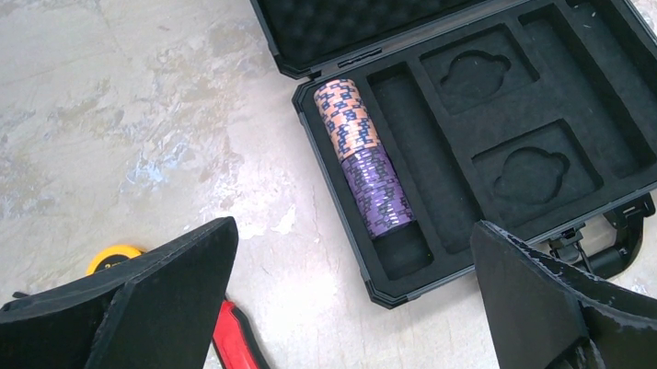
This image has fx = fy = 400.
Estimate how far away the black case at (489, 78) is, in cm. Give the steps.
Real size ~ 33.3 cm
Edges: (313, 150), (641, 17)
Apparent size = sqrt((641 - 313)**2 + (150 - 17)**2) = 354 px
Depth = focal length * real size / apparent size = 400 * 33.3 / 354 = 37.6 cm
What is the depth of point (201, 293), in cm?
11.8
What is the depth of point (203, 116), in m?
0.414
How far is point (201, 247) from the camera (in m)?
0.118
